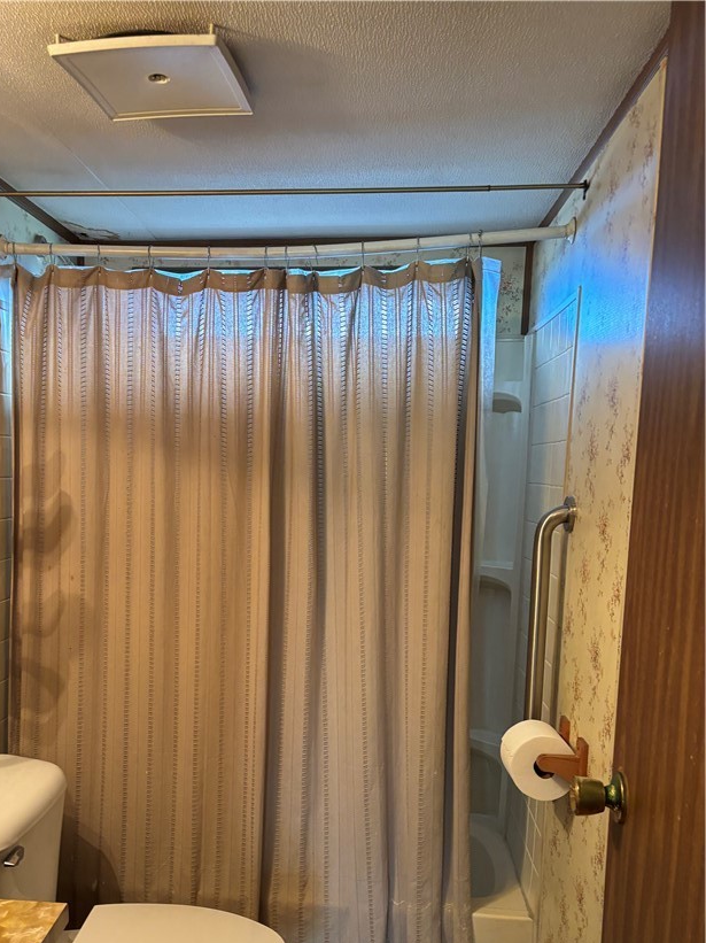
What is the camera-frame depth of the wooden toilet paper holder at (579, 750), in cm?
179.5
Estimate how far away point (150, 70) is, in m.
1.51
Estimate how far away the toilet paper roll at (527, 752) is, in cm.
179.3
